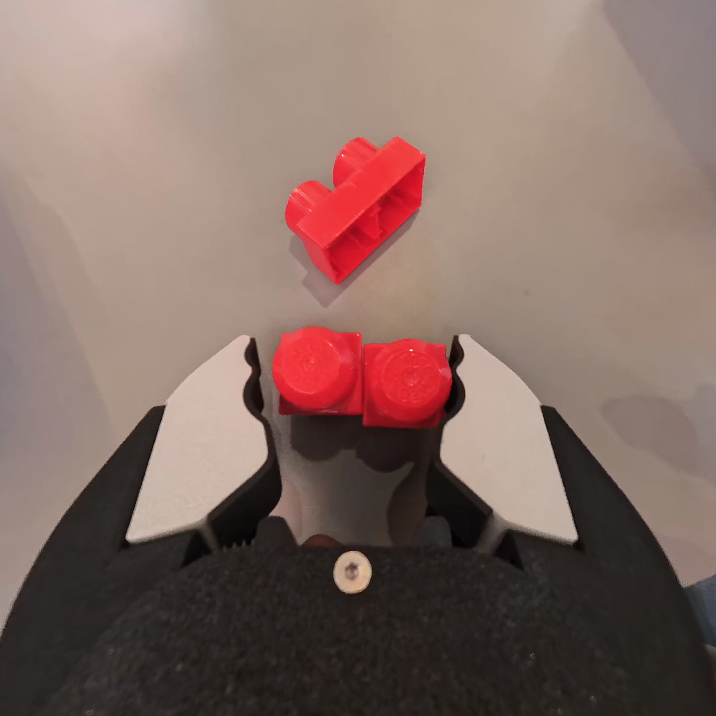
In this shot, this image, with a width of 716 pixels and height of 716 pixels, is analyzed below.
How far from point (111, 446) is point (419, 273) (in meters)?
0.177

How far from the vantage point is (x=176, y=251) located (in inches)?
6.62

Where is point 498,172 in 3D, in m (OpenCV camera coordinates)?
(0.077, -0.102, 0.170)

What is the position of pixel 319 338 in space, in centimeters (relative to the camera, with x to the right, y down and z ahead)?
(-1.2, -0.6, 9.9)

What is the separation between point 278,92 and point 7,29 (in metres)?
0.185

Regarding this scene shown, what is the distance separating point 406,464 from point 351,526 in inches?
1.50

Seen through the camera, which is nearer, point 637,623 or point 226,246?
point 637,623

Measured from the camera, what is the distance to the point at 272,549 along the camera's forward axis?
0.052 meters

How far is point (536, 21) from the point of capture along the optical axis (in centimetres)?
18.5

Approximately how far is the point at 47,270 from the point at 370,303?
17.7cm

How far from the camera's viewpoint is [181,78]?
18.7cm

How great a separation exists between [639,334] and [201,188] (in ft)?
0.797

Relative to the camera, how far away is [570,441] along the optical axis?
0.250 ft

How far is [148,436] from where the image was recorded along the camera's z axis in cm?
7.7

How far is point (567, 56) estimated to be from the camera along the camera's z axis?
180 millimetres

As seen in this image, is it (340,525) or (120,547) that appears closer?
(120,547)

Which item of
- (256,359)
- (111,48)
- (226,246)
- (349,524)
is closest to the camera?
(256,359)

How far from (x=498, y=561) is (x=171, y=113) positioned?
25.8 centimetres

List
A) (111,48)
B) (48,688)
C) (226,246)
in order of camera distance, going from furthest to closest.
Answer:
(111,48) → (226,246) → (48,688)

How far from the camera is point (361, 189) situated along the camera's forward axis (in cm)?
13.5

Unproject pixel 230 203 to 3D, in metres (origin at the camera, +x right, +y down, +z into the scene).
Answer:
(-0.071, -0.086, 0.172)

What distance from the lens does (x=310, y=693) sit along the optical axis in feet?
0.125
